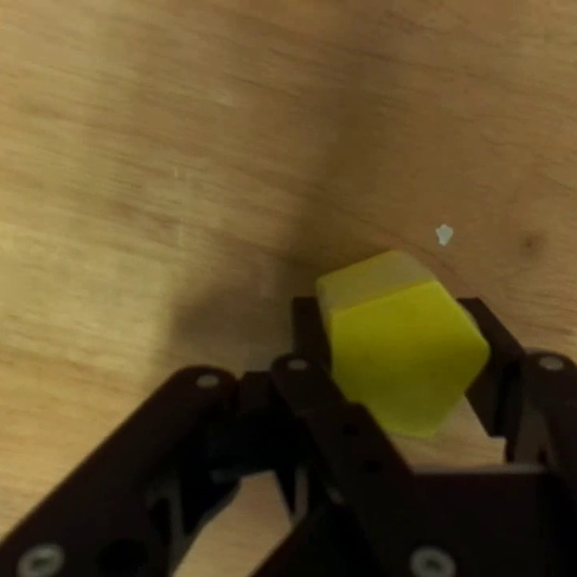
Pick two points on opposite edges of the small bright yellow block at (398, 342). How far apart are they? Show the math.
Actual span ≈ 4.8 cm
Edges: (321, 276), (462, 397)
Apparent span = sqrt((462 - 321)^2 + (397 - 276)^2) = 186 px
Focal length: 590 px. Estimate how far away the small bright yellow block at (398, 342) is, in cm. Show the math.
Depth = focal length * actual span / apparent span = 590 * 4.8 / 186 = 15.2 cm
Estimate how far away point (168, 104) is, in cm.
15.4
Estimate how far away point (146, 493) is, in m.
0.088
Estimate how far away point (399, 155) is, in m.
0.160
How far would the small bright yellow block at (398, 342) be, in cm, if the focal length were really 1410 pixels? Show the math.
Depth = focal length * actual span / apparent span = 1410 * 4.8 / 186 = 36.4 cm
